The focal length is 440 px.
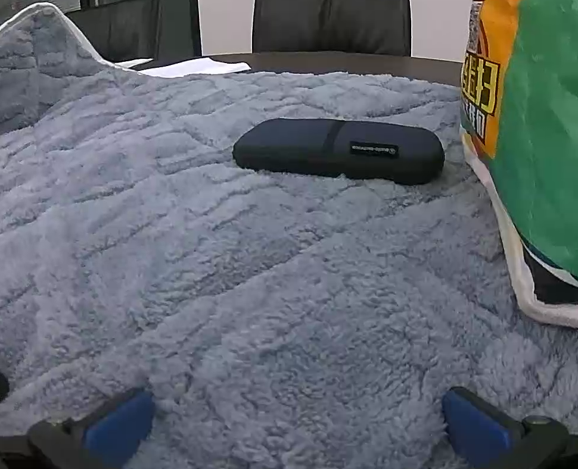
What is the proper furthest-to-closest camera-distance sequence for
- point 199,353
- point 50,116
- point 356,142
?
point 50,116 > point 356,142 > point 199,353

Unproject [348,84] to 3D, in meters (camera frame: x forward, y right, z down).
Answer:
(0.476, 0.065, -0.170)

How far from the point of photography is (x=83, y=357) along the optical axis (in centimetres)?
14.8

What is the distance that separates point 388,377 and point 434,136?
0.20 meters

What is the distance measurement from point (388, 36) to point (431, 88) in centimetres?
87.1

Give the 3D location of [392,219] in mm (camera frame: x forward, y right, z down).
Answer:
(221, 52, -8)

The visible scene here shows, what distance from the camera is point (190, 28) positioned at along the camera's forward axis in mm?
2759

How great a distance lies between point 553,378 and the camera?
0.13 m

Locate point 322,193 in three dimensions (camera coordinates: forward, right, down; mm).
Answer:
(251, 19, -24)

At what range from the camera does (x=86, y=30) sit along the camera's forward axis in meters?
1.56

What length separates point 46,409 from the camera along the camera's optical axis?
127mm

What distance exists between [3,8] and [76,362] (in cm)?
397.2

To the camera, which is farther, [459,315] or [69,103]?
[69,103]

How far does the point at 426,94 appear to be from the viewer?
450 mm

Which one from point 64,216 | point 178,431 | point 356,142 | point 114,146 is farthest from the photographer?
point 114,146

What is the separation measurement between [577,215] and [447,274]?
0.07 meters

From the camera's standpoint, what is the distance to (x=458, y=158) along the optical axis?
0.30 m

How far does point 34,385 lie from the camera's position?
0.14 m

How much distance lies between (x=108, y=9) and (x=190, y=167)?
166.9 centimetres

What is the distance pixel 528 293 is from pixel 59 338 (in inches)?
7.25

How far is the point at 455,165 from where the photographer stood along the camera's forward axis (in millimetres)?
290

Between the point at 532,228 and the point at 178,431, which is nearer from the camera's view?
the point at 178,431

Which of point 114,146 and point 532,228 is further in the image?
point 114,146
